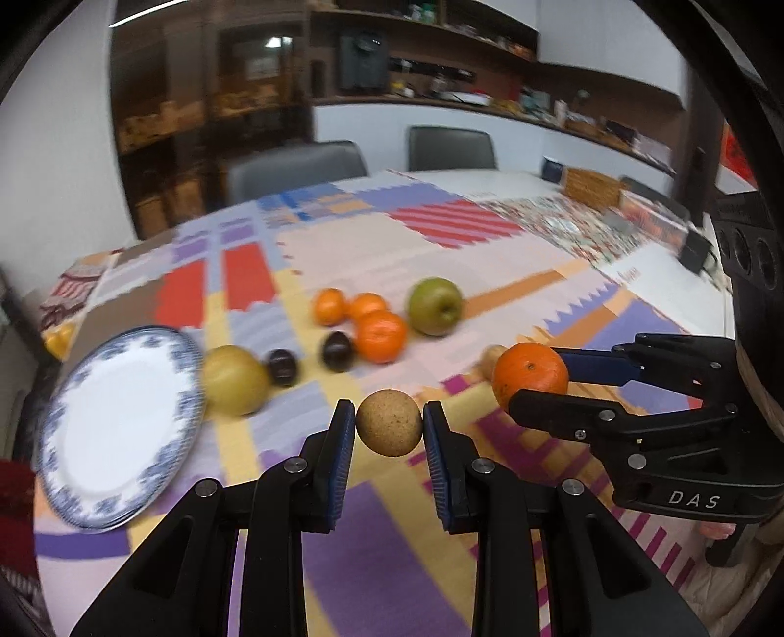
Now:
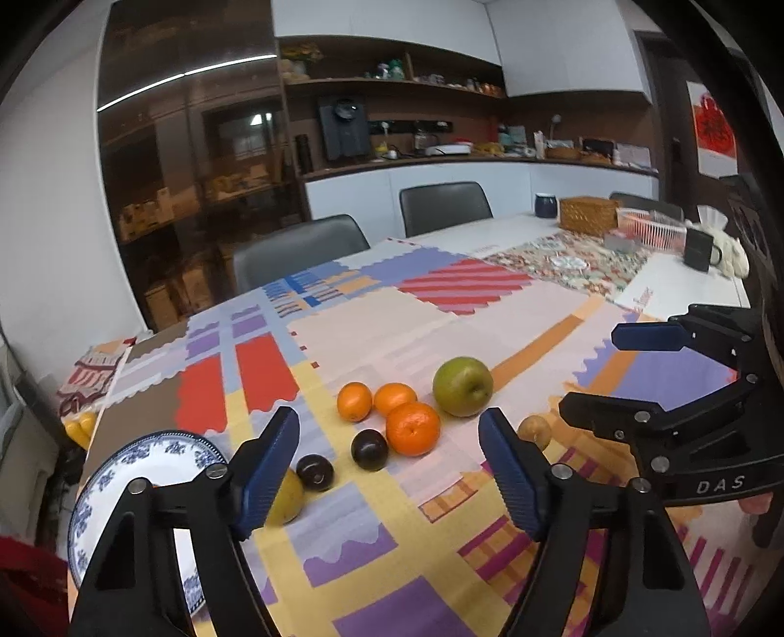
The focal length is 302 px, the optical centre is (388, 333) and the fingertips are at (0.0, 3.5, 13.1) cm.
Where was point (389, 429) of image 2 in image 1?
[358, 334]
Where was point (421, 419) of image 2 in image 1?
[390, 327]
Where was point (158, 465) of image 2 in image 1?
[134, 359]
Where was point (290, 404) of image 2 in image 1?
[268, 305]
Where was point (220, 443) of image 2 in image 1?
[197, 337]
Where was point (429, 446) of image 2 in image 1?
[394, 355]
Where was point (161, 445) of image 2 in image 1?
[139, 340]
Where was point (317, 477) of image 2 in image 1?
[282, 371]
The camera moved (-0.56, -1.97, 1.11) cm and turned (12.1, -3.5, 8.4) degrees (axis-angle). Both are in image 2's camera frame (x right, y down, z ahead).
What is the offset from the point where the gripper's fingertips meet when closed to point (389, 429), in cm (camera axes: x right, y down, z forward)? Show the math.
Same point in image 1: (358, 334)
Lens distortion: too large to triangulate
Estimated depth ≈ 20.5 cm
Right of the camera ≈ 0.0 cm
Down from the camera ≈ 6.8 cm
From the fingertips = (right, down, depth) - fingertips = (0.0, 6.8, 20.5) - (0.0, 3.5, 13.1) = (0.0, 3.3, 7.4) cm
Between the fingers? no
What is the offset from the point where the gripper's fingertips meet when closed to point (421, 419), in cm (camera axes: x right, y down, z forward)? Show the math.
Same point in image 1: (390, 327)
Lens distortion: too large to triangulate
Estimated depth ≈ 20.2 cm
Right of the camera ≈ 2.3 cm
Down from the camera ≈ 6.0 cm
From the fingertips = (right, down, depth) - fingertips = (2.3, 6.0, 20.2) - (0.0, 3.5, 13.1) = (2.3, 2.5, 7.1) cm
Between the fingers? no
